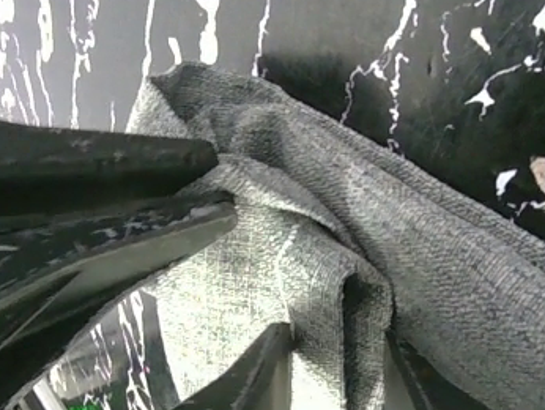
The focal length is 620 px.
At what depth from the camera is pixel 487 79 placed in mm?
114

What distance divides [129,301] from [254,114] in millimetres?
169

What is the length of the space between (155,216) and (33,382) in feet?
0.156

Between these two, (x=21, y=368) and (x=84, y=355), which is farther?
(x=84, y=355)

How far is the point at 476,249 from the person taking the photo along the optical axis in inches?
4.43

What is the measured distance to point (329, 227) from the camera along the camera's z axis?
0.442 feet

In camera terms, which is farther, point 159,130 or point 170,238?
point 159,130

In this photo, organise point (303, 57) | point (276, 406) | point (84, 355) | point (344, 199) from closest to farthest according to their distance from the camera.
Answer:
point (276, 406) < point (344, 199) < point (303, 57) < point (84, 355)

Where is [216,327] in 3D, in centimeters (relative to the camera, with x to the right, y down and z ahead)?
(-1.5, 3.3, 16.9)

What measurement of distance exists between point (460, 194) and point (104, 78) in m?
0.171

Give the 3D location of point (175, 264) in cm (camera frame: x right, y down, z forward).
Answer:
(-1.9, 1.2, 12.7)

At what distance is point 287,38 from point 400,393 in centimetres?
9.3

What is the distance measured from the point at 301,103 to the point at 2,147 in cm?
7.8

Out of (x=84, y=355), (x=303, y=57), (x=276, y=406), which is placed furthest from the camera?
(x=84, y=355)

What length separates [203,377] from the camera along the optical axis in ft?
0.593

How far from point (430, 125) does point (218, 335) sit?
82 mm

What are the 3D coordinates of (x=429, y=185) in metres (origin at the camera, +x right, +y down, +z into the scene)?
(0.033, -0.004, 0.127)

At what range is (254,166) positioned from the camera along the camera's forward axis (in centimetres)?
13.6

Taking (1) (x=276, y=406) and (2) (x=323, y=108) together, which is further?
(2) (x=323, y=108)

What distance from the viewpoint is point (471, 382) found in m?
0.117

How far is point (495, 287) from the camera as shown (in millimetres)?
109

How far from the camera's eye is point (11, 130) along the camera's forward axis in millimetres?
102

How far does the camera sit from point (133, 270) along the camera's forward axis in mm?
114
